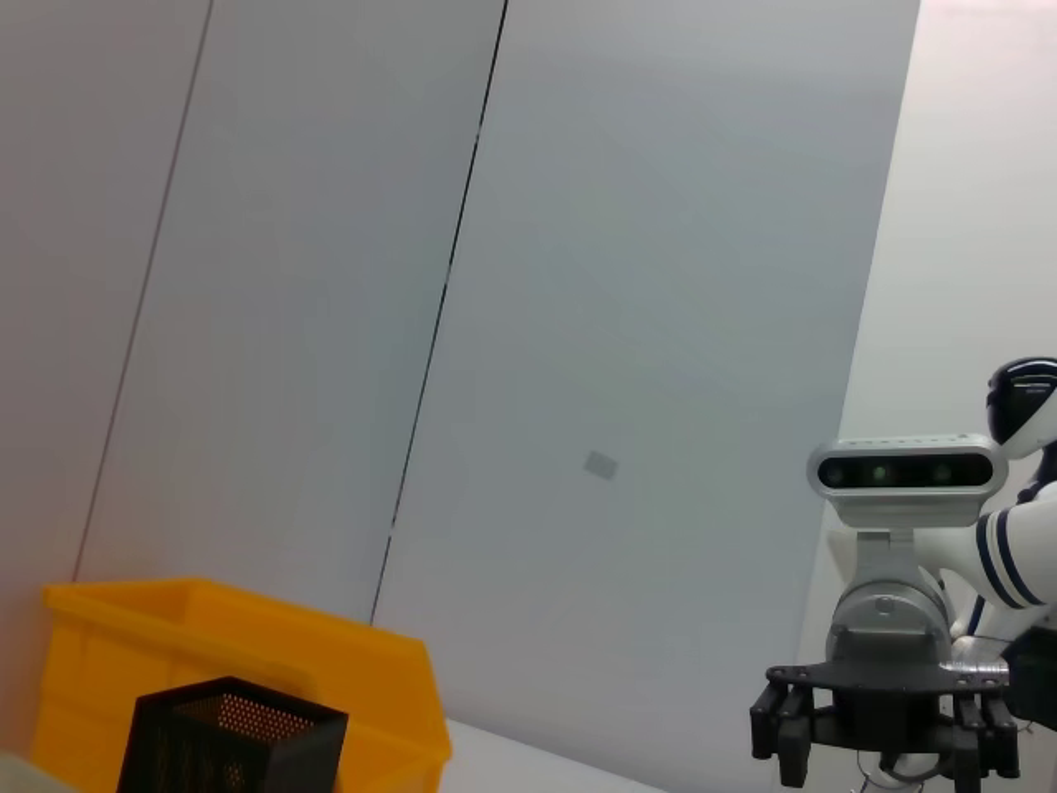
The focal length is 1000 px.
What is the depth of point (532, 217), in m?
0.981
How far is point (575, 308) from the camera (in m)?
0.960
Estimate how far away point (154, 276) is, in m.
0.641
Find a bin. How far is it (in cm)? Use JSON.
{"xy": [250, 653], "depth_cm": 53.3}
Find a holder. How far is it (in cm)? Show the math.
Location: (233, 734)
Edge pixels: (129, 735), (344, 735)
Span in the image = 344 - 129 = 215 px
Real span ≈ 9.5 cm
Depth = focal length · real span / span in the image = 1000 · 9.5 / 215 = 44.2 cm
